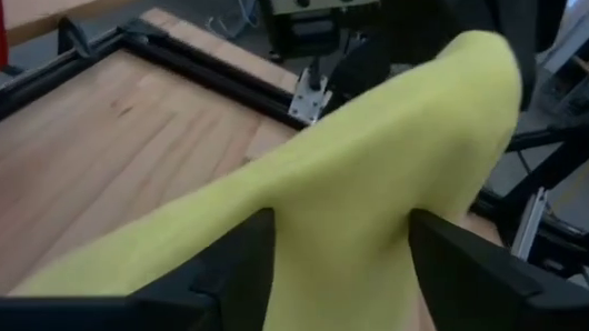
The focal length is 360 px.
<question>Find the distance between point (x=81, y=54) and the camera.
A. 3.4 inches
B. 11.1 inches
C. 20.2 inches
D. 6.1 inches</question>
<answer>C</answer>
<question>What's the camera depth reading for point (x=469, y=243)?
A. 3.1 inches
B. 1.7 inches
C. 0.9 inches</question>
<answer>A</answer>
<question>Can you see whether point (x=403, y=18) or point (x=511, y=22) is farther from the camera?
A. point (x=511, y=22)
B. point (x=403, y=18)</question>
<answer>B</answer>
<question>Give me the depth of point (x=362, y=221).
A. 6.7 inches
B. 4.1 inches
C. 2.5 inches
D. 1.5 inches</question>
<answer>B</answer>
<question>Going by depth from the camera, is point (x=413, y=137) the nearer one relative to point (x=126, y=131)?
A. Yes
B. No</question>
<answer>A</answer>
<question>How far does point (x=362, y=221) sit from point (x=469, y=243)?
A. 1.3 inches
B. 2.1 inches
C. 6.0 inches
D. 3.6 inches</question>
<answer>A</answer>
